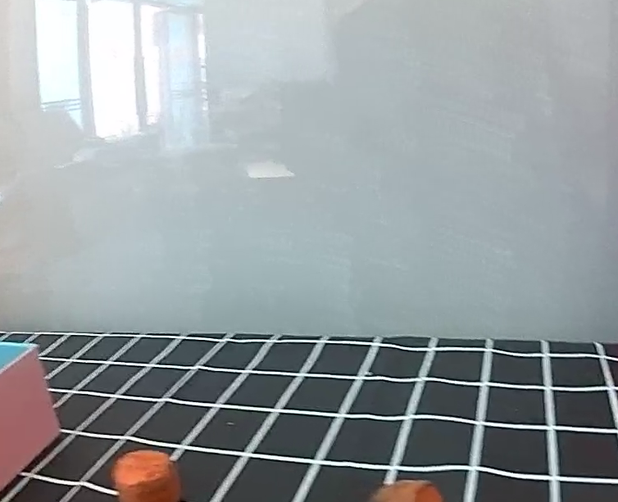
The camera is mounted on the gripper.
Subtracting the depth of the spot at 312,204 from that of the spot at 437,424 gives -158 millimeters.
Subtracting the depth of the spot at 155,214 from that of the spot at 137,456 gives -245 millimeters.
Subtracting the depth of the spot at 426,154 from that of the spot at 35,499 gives -159 millimeters.
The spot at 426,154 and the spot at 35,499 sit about 337 millimeters from each other.
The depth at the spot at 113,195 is 523 millimeters.
